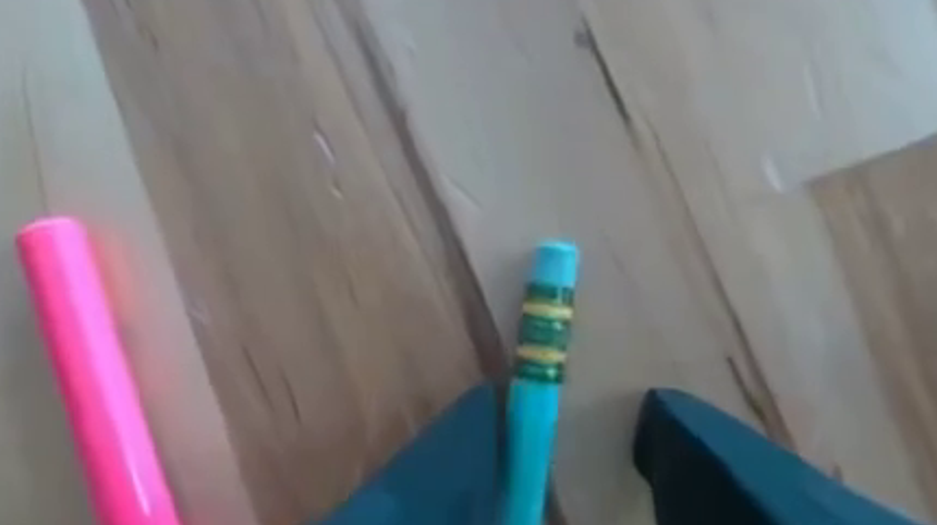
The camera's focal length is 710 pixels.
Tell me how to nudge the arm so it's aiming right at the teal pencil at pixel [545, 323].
0.4 centimetres left; 1.9 centimetres up
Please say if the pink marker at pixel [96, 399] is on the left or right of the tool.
left
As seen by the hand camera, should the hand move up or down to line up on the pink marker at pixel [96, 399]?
up
